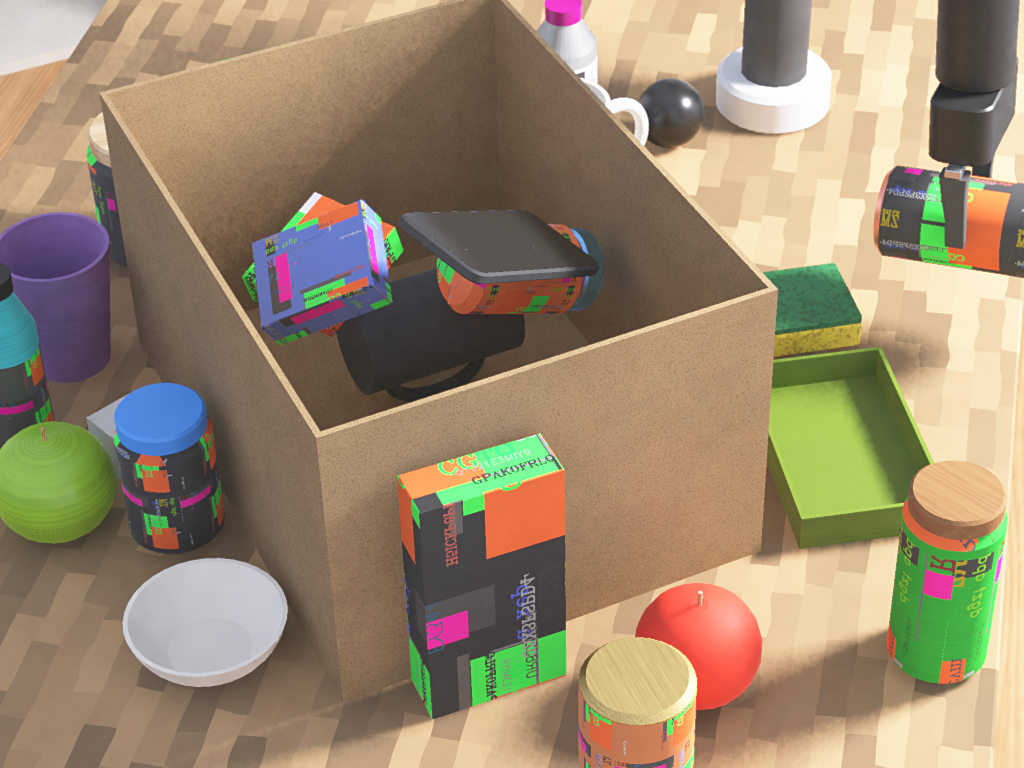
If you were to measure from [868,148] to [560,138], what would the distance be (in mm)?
366

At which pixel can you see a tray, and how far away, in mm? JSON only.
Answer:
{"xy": [842, 446], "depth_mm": 1612}

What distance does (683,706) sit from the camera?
1.277 m

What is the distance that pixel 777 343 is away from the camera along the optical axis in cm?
168.3

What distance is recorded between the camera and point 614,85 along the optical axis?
1.977 meters

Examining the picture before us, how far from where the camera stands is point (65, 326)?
164.8 cm

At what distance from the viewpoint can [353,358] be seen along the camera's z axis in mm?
1604

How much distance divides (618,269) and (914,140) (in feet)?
1.341

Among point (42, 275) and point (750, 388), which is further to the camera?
point (42, 275)

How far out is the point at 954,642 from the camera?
4.638 feet

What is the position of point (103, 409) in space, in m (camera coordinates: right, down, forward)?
(-0.283, 0.018, 1.604)

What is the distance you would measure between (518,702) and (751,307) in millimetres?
285

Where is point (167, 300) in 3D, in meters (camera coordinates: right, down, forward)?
(-0.235, -0.057, 1.578)

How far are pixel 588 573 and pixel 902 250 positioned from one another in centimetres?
35.9

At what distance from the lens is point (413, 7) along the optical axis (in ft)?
6.834

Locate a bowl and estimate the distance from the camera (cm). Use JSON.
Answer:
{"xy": [205, 621], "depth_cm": 149.5}

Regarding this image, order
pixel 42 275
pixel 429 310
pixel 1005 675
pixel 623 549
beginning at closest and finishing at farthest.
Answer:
pixel 623 549
pixel 429 310
pixel 42 275
pixel 1005 675

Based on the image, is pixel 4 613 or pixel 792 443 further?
pixel 792 443

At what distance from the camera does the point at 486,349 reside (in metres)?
1.605
